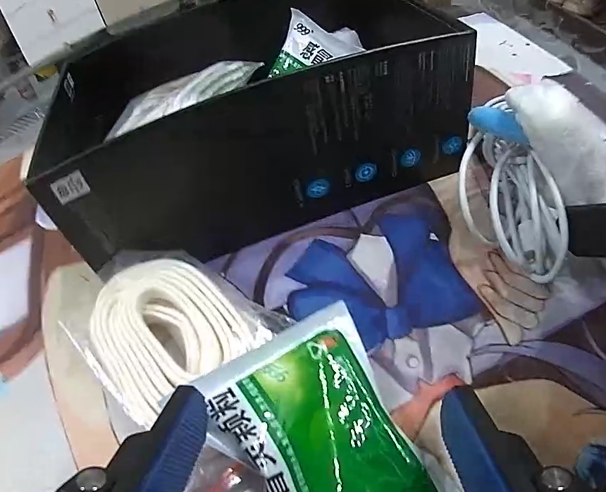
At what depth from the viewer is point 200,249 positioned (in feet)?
0.597

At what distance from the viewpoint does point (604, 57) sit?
0.268 m

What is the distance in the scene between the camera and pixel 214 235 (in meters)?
0.179

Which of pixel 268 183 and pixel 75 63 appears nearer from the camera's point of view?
pixel 268 183

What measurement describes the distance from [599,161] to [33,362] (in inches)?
9.99

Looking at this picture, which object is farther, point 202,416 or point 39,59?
point 39,59

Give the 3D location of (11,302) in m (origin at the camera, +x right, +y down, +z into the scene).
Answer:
(-0.162, 0.028, 0.199)

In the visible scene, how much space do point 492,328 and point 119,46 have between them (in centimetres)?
23.1

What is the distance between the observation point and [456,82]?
159mm

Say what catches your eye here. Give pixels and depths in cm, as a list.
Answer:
- green medicine sachet [340,466]: 11.4 cm
- printed mat [573,375]: 12.9 cm

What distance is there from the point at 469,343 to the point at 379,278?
1.74 inches

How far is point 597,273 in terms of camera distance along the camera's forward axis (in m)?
0.152

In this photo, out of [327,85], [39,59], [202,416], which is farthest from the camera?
[39,59]

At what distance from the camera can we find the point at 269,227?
18.7cm

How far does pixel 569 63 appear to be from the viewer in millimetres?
258

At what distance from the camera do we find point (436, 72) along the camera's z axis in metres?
0.153

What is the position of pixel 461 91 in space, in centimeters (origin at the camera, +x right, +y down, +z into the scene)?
(6.5, -6.5, 16.3)

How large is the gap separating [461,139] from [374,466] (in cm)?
14.3
